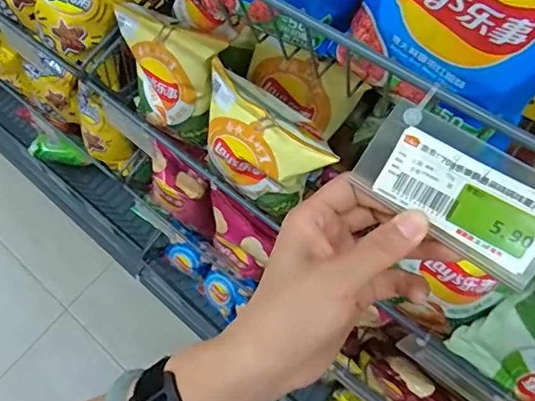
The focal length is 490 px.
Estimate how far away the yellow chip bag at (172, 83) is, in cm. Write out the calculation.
Edge pixels: (174, 20), (150, 124)
Real size ≈ 13.6 cm
Size in pixels = √((174 − 150)² + (124 − 20)²) = 107 px
Distance = focal length × real size ÷ size in pixels = 490 × 13.6 ÷ 107 = 62.3 cm
